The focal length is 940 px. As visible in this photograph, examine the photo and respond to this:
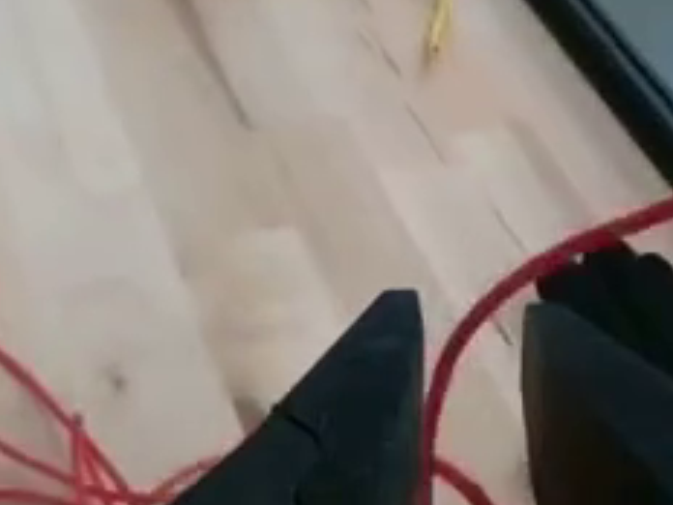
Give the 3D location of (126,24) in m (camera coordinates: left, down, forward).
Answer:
(0.081, -0.088, 0.361)

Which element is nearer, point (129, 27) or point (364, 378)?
point (364, 378)

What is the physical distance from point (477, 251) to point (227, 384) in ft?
0.368

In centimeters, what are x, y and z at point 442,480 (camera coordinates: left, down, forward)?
(-3.1, 6.6, 27.7)

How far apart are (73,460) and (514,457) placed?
130 mm

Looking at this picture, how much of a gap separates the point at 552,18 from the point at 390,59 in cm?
10.4

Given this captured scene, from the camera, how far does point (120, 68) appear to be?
1.132ft

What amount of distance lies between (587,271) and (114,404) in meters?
0.169

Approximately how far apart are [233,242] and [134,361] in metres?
0.056

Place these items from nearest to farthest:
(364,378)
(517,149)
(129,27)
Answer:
1. (364,378)
2. (129,27)
3. (517,149)

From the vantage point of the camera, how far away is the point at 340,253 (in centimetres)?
32.2

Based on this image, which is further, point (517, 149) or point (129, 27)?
point (517, 149)

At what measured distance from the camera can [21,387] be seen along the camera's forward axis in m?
0.259

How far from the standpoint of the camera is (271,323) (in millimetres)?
296

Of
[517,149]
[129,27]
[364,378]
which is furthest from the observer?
[517,149]

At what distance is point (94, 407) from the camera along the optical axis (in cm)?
26.2

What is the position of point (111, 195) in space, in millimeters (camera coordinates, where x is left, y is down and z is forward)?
(72, -19, 307)

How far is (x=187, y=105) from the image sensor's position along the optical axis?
343 millimetres

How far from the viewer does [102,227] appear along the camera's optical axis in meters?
0.299

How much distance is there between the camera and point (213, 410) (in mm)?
272

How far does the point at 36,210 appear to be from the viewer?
29.5 centimetres
